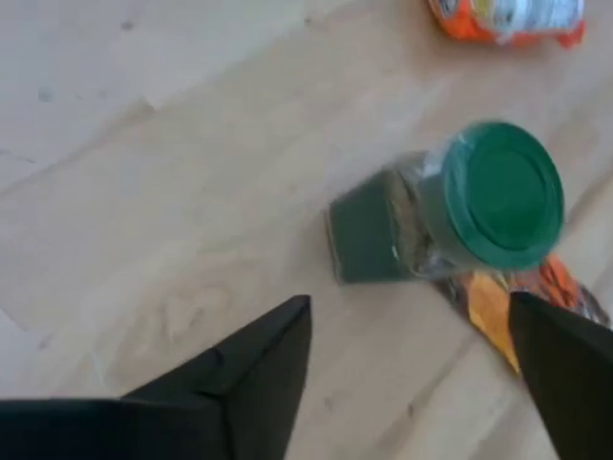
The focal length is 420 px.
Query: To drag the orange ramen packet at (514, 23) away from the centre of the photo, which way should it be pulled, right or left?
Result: Right
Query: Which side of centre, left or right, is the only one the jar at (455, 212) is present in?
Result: Right
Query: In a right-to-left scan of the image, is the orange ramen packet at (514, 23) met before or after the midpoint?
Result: Before
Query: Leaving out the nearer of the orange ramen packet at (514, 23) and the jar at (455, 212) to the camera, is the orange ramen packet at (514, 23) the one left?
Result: Yes
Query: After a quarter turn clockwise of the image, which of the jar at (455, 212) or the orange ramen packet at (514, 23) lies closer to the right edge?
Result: The orange ramen packet
